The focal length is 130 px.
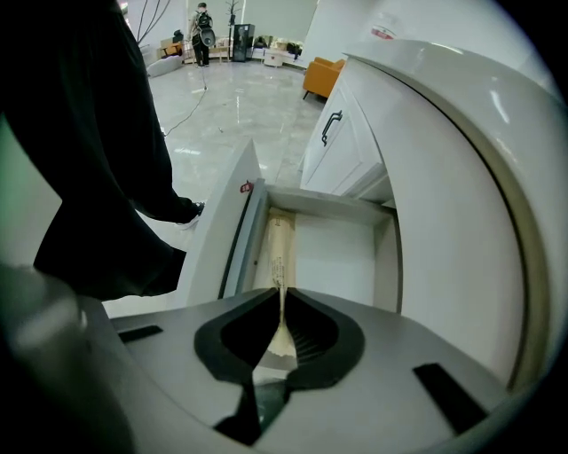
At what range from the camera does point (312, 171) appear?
0.546 meters

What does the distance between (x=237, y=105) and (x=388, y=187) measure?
1791mm

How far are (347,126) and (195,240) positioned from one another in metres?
0.398

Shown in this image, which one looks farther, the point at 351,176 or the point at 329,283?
the point at 351,176

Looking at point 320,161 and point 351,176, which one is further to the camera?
point 320,161

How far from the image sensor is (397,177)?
12.0 cm

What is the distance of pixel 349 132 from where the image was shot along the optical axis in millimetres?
268

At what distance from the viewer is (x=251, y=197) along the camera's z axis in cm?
17.4

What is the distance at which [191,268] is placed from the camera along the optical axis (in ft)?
0.319

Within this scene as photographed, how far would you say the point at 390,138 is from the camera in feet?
0.421

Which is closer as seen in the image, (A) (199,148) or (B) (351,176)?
(B) (351,176)

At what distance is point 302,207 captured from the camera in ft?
0.711

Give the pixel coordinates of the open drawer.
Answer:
(343, 257)

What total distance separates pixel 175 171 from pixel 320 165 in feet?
3.476

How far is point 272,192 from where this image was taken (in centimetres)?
19.8

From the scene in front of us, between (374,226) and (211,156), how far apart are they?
1.136m

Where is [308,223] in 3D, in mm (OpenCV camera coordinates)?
(39, 0, 222)

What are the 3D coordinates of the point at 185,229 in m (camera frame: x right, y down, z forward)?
(-0.584, 0.031, 0.678)
